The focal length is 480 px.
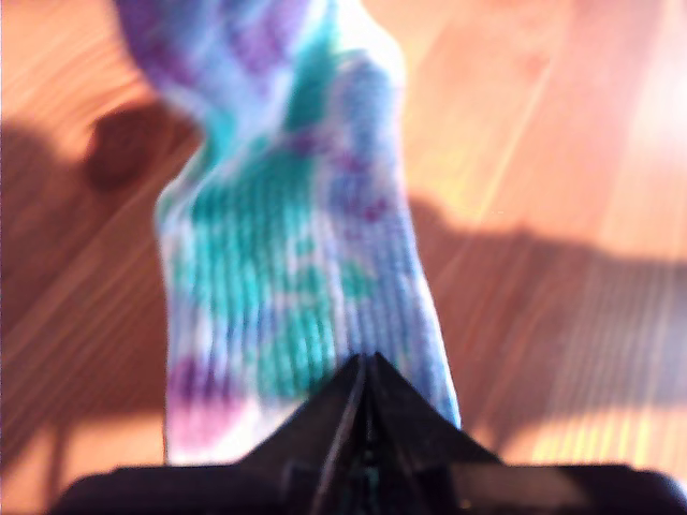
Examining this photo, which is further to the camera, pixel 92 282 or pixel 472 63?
pixel 472 63

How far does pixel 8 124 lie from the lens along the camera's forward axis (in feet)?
0.44

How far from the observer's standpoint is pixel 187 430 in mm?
120

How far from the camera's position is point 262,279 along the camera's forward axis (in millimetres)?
135

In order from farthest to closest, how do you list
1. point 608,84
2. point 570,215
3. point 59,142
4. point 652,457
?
1. point 608,84
2. point 570,215
3. point 652,457
4. point 59,142

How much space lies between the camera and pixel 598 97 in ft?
0.72

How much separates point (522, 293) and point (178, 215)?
11.6 cm

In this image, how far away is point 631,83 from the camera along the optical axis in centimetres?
23.2

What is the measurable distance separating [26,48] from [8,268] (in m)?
0.07

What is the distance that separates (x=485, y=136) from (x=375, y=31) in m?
0.06

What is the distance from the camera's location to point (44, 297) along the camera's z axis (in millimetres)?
123

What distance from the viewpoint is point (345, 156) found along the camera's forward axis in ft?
0.49

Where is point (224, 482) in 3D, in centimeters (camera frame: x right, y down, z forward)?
(-1.5, 2.5, 5.6)

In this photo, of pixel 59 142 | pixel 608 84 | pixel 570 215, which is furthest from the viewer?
pixel 608 84

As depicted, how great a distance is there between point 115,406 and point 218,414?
0.082ft

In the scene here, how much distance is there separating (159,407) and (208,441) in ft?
0.05

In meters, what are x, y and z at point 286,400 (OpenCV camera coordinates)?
(-0.018, 0.034, 0.124)

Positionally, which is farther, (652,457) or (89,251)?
(652,457)

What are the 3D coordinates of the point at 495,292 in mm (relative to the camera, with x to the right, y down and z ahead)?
(48, 9, 167)

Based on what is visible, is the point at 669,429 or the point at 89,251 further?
the point at 669,429

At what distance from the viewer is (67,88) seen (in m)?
0.14

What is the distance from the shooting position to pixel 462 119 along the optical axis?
0.19m

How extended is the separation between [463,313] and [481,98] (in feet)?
0.30
